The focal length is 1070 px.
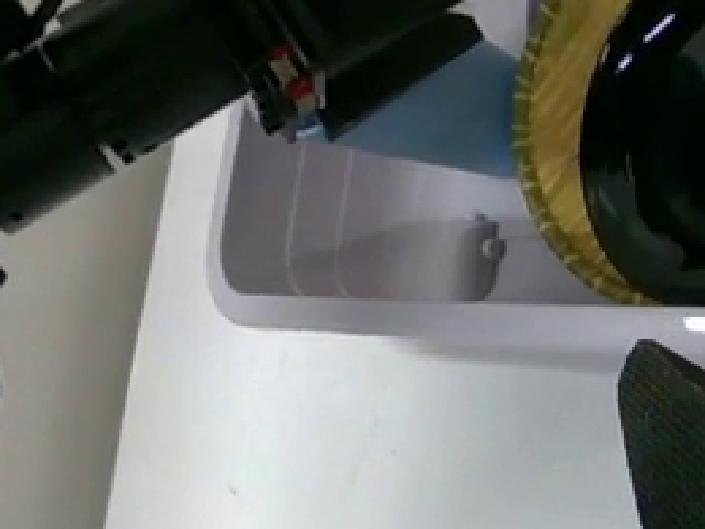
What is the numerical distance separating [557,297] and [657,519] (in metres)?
0.389

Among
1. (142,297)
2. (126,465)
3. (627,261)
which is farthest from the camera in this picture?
(142,297)

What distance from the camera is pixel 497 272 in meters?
0.553

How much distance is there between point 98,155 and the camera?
13.70 inches

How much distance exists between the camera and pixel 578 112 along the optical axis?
480 mm

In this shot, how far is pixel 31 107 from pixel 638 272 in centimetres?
24.7

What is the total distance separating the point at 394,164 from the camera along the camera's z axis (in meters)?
0.623

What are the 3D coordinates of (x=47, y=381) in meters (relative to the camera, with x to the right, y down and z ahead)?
(-0.254, 0.096, 0.886)

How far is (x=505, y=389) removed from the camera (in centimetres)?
53.4

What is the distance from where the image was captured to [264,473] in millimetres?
688

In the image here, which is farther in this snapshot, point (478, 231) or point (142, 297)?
point (142, 297)

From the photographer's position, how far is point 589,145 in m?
0.465

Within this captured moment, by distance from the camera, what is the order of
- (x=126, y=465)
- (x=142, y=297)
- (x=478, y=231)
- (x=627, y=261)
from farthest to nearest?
(x=142, y=297) > (x=126, y=465) > (x=478, y=231) > (x=627, y=261)

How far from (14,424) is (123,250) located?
6.71 inches

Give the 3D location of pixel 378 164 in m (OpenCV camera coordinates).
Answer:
(0.015, -0.059, 0.621)

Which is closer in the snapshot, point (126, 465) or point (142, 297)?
point (126, 465)

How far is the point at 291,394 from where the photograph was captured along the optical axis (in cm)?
68.3

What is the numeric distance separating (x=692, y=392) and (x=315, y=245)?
0.481 meters

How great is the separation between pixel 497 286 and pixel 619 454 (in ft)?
0.379

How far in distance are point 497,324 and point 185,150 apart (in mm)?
528

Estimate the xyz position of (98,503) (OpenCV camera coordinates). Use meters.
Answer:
(-0.216, 0.202, 0.912)

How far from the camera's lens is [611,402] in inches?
18.92
